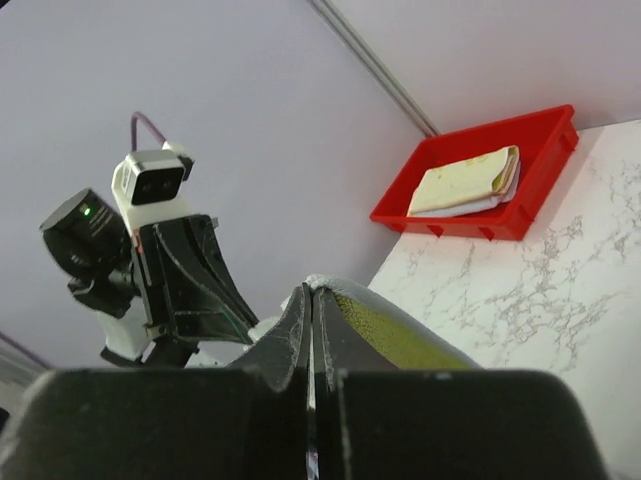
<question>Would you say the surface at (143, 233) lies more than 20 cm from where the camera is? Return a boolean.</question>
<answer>true</answer>
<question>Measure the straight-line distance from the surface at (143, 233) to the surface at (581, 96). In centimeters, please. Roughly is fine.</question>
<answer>~81 cm</answer>
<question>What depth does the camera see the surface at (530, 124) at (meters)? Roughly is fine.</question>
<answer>~0.81 m</answer>
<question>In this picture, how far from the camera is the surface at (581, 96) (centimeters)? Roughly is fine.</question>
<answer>~74 cm</answer>
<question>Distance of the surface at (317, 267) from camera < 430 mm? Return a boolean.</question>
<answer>false</answer>
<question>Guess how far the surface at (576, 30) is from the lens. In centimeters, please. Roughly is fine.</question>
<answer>~65 cm</answer>
